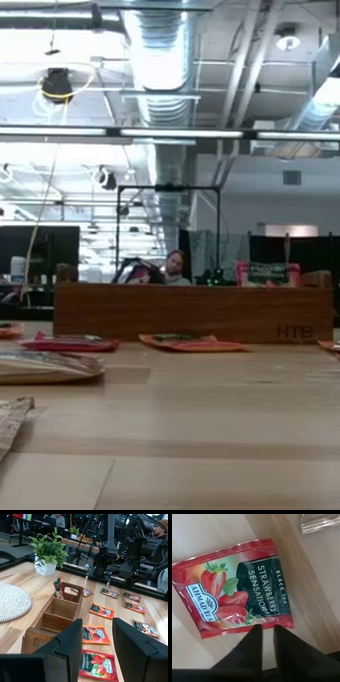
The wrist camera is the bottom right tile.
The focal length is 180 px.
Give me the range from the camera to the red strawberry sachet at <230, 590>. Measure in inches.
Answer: 4.8
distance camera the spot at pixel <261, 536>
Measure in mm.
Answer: 108
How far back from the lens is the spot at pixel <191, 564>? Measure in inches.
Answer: 4.6
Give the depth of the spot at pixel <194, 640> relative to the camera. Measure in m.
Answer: 0.165
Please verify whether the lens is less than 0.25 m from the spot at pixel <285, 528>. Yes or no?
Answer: yes
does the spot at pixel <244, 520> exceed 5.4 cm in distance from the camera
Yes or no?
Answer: yes
